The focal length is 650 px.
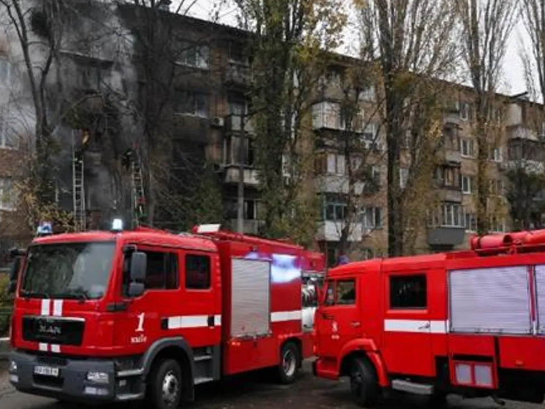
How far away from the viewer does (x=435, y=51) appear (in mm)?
24789

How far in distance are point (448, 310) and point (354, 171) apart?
1675 centimetres

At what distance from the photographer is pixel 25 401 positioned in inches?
416

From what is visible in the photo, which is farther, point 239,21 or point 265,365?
point 239,21

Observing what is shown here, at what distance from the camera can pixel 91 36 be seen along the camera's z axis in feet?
84.6

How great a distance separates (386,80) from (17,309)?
718 inches

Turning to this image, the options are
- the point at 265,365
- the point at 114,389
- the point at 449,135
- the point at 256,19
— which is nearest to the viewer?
the point at 114,389

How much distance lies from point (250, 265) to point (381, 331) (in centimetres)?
264

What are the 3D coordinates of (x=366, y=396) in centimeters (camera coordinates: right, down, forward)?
(153, 313, 1070)

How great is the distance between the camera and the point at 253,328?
11.8 metres

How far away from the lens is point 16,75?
27.1m

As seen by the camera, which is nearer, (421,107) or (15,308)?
(15,308)

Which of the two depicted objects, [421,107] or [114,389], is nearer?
[114,389]

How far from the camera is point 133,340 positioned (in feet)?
29.7

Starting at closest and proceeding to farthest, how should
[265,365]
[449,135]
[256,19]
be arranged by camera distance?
[265,365] → [256,19] → [449,135]

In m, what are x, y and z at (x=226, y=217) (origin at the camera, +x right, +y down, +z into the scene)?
(-2.30, 0.64, 32.24)

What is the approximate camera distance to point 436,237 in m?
44.7

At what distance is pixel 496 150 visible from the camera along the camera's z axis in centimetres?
2957

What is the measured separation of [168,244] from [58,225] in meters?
11.3

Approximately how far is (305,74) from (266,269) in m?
13.2

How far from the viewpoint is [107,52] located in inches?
1056

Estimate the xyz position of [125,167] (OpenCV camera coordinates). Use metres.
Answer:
(-5.60, -1.42, 24.57)

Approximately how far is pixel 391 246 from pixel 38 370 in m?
18.5
